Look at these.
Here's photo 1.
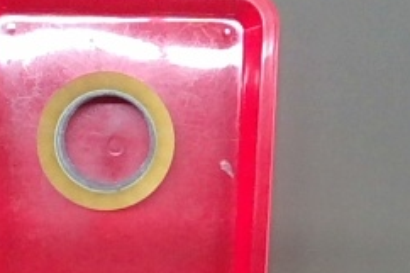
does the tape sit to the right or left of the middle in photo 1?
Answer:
Left
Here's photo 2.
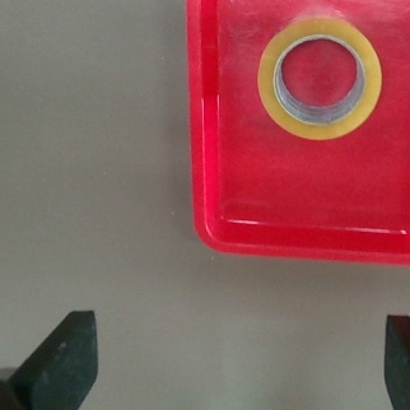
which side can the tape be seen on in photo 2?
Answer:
Right
